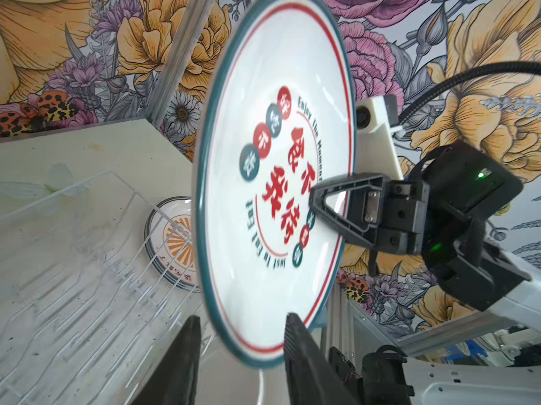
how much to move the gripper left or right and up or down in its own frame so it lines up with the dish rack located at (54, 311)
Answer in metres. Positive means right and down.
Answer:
[-0.239, 0.167]
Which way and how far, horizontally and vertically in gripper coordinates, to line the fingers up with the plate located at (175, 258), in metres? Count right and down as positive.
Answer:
[-0.119, 0.192]
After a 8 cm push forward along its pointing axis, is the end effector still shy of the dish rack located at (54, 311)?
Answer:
Yes.
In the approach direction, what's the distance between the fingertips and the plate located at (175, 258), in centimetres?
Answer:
26.8
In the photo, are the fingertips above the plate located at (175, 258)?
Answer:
No.
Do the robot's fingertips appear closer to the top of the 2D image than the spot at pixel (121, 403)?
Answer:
Yes.
